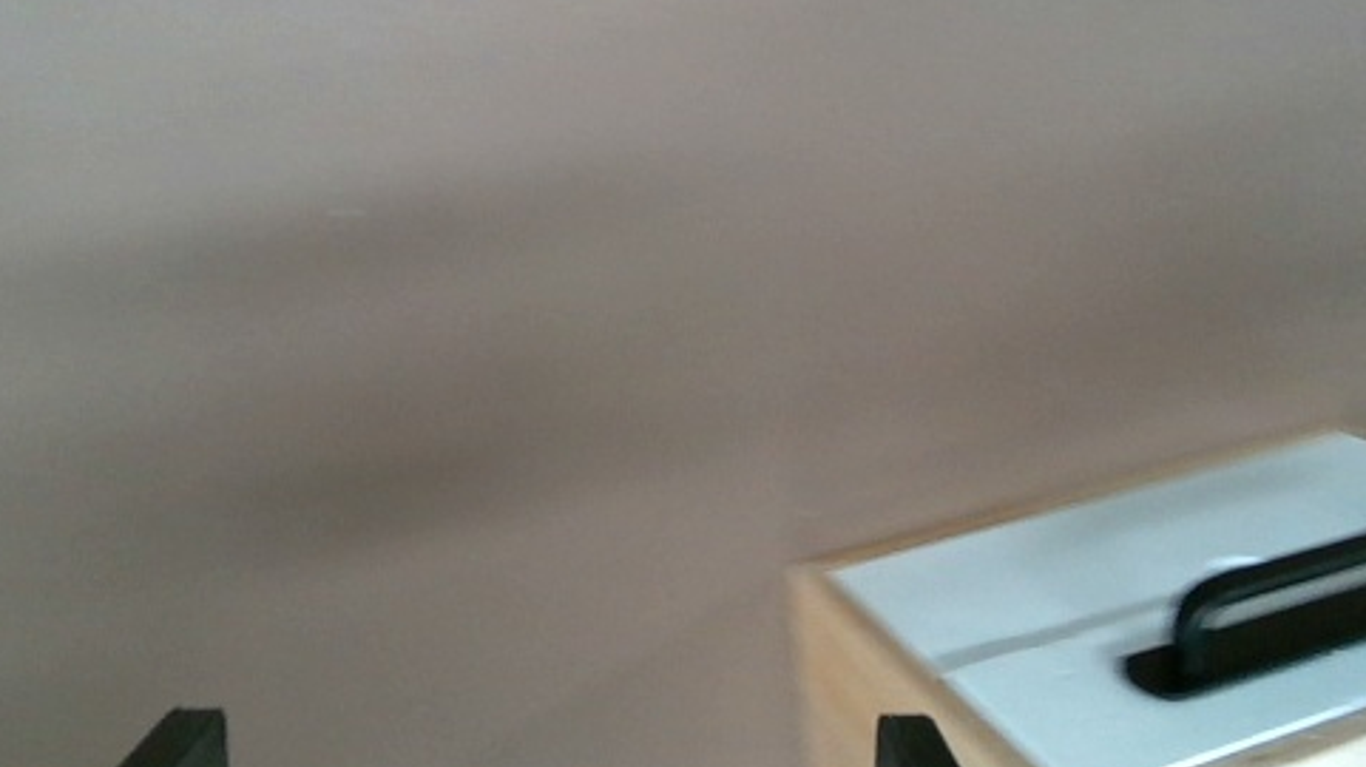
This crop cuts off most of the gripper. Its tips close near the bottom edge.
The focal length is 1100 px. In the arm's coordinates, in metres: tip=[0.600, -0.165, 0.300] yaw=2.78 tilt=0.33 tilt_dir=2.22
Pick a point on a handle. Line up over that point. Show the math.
Handle: pixel (1341, 597)
Spot straight below the gripper: (387, 293)
Error right in the picture ≈ 0.348 m
Error up in the picture ≈ -0.120 m
Picture right, in the arm's axes = (cos(yaw), sin(yaw)) = (cos(2.78), sin(2.78)) = (-0.935, 0.354)
Picture up, in the arm's axes = (-sin(yaw), cos(yaw)) = (-0.354, -0.935)
Move = error right × picture right + error up × picture up = 0.348 × (-0.935, 0.354) + (-0.120) × (-0.354, -0.935) = (-0.283, 0.235) m
Goal = tip + move = (0.600, -0.165) + (-0.283, 0.235) = (0.317, 0.070) m
Length of the move = √((-0.283)² + 0.235²) = 0.368 m
Lined up to begin with (within 0.02 m)? 0.368 ≥ 0.02, so no
